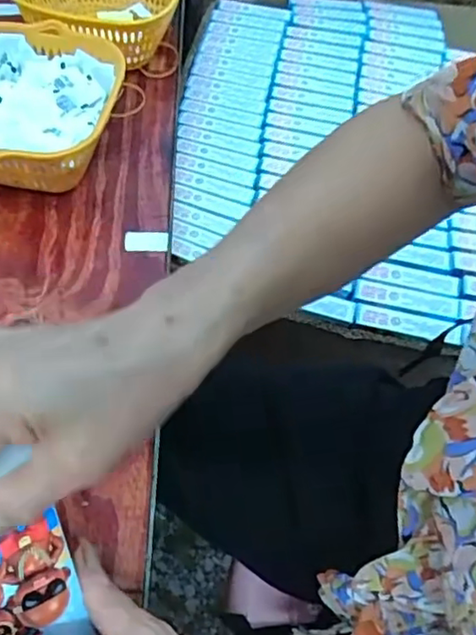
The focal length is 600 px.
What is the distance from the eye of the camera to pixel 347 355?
0.538m

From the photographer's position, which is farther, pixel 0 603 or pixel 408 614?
pixel 408 614

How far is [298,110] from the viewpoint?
27.00 inches

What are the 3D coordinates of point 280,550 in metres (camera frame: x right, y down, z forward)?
(0.032, 0.192, 0.493)

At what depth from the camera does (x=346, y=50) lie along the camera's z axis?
746mm

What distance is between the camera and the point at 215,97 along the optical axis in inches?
26.88

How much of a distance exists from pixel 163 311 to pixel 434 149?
0.173 m

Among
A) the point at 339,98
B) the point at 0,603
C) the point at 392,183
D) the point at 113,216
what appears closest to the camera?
the point at 0,603

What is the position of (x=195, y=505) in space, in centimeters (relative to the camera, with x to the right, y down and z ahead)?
(-3.7, 15.8, 49.4)

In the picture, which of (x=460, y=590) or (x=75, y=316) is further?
(x=75, y=316)

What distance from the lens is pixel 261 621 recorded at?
495 mm

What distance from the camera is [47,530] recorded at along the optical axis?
0.243 metres

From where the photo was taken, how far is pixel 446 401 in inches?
11.85

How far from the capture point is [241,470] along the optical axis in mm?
501

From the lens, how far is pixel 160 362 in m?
0.235

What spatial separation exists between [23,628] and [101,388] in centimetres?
11.0

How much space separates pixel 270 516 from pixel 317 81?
0.486 meters

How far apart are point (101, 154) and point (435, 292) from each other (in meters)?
0.324

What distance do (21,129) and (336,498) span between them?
0.383 m

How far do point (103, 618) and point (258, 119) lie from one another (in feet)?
1.812

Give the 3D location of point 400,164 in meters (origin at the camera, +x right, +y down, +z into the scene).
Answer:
(0.080, -0.078, 0.325)

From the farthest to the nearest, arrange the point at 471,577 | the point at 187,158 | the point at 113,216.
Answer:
the point at 187,158, the point at 113,216, the point at 471,577

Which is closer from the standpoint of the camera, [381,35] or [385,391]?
[385,391]
